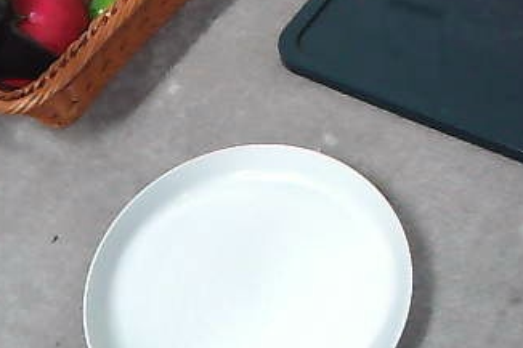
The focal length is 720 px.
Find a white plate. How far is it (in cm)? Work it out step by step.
Location: (247, 291)
Edge pixels: (84, 295), (411, 295)
Size in the image = 411 − 84 = 327 px
Actual size ≈ 18.3 cm
Distance from the camera = focal length × actual size / size in the image = 720 × 18.3 / 327 = 40.3 cm
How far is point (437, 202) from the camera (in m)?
0.404
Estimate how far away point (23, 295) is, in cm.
46.2
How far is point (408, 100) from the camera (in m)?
0.433
